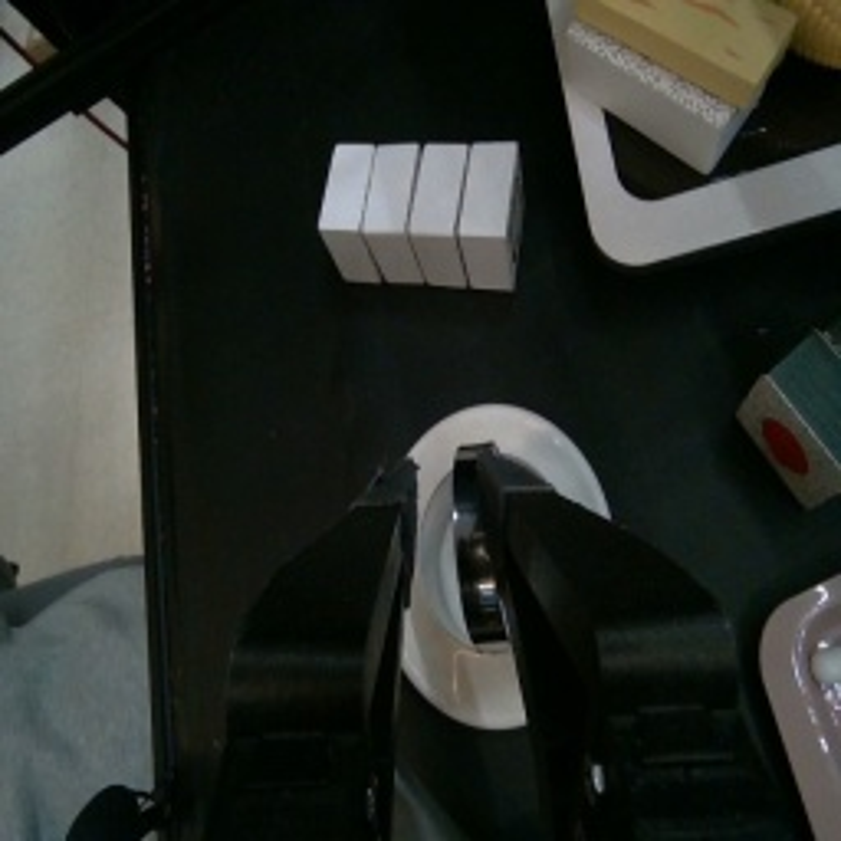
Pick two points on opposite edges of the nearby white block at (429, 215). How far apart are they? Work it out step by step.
Physical span: about 2.0 cm
Edge pixels: (412, 215), (454, 216)
Apparent span = sqrt((454 - 412)^2 + (216 - 215)^2) = 42 px
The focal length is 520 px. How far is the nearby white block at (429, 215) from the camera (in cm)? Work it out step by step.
Distance = focal length * physical span / apparent span = 520 * 2.0 / 42 = 24.8 cm
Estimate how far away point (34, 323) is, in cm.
164.2
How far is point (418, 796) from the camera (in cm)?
18.1
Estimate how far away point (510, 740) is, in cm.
20.6
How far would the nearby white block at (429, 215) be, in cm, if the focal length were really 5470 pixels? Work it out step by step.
Distance = focal length * physical span / apparent span = 5470 * 2.0 / 42 = 260.5 cm
